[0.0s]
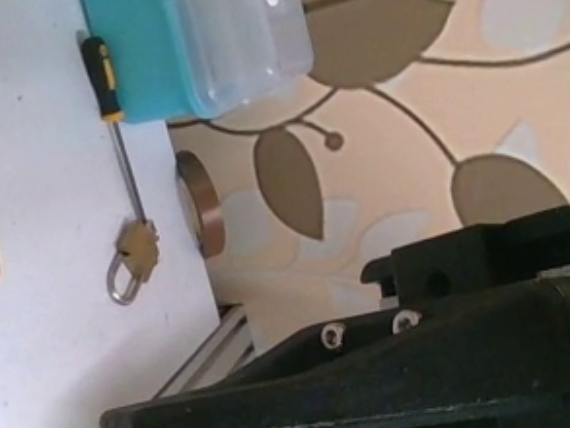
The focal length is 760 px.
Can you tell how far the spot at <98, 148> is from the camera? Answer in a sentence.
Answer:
From the viewpoint of this photo, the spot at <98, 148> is 54.9cm away.
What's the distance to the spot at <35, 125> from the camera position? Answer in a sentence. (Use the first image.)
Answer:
Relative to the camera, the spot at <35, 125> sits at a depth of 48.3cm.
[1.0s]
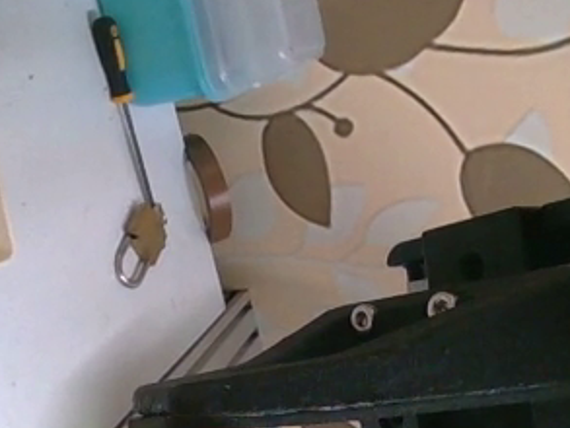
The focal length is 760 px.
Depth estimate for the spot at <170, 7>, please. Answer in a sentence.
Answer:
The estimated depth of the spot at <170, 7> from the camera is 53.2cm.
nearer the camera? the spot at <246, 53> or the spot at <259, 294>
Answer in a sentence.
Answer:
Of the spot at <246, 53> and the spot at <259, 294>, the lower depth value goes to the spot at <246, 53>.
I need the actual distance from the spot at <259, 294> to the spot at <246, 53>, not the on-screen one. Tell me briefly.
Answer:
Straight-line distance, the spot at <259, 294> to the spot at <246, 53>: 28.6cm.
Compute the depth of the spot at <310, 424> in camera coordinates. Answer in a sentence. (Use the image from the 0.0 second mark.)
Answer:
Seen from the camera, the spot at <310, 424> lies at a depth of 12.3cm.
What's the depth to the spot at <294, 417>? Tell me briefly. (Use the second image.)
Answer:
The camera is separated from the spot at <294, 417> by 12.1cm.
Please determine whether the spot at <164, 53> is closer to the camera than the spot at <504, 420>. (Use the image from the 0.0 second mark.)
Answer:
no
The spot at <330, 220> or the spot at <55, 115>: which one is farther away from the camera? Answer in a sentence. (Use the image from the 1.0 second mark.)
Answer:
Checking the spot at <330, 220> against the spot at <55, 115>, the farther from the camera turns out to be the spot at <330, 220>.
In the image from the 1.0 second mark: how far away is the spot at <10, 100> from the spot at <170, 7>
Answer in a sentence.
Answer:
Taking depth into account, the spot at <170, 7> and the spot at <10, 100> are 14.0cm apart.
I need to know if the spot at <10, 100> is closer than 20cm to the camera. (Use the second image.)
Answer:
no
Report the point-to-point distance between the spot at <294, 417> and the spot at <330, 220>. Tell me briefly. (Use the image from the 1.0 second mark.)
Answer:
The spot at <294, 417> and the spot at <330, 220> are 58.4cm apart.
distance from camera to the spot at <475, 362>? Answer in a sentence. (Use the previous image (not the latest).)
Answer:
The picture puts the spot at <475, 362> at a depth of 12.3cm.
